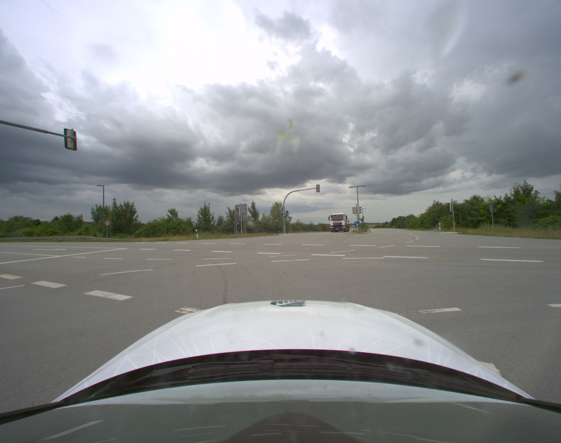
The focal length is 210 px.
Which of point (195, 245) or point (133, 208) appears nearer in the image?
point (195, 245)

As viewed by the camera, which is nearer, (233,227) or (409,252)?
(409,252)

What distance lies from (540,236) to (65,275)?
24206 mm

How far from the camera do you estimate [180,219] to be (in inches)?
1362

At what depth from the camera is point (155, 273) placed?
7.07 meters

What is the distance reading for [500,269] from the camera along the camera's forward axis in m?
5.60

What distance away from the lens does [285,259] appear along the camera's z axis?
342 inches

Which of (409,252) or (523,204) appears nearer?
(409,252)

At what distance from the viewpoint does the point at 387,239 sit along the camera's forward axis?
15491 mm

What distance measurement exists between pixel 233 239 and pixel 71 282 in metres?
14.8

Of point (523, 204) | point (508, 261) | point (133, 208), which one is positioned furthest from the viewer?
point (133, 208)

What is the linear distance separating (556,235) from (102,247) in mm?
32012

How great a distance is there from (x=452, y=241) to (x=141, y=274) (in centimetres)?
1570

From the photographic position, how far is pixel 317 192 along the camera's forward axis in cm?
2918

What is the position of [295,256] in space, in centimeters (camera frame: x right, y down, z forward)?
(67, 148, 919)

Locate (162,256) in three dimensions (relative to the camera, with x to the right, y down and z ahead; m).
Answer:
(-5.86, 1.73, 10.87)

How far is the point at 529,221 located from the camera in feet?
71.9

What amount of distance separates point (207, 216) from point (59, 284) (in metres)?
28.8

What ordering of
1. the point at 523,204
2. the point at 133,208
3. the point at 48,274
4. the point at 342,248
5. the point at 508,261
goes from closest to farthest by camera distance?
the point at 508,261, the point at 48,274, the point at 342,248, the point at 523,204, the point at 133,208

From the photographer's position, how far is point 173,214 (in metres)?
33.2

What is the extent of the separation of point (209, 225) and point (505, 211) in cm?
3809

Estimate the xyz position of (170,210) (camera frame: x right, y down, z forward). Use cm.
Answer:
(-1671, -163, 3296)

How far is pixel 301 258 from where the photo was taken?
8.74 meters
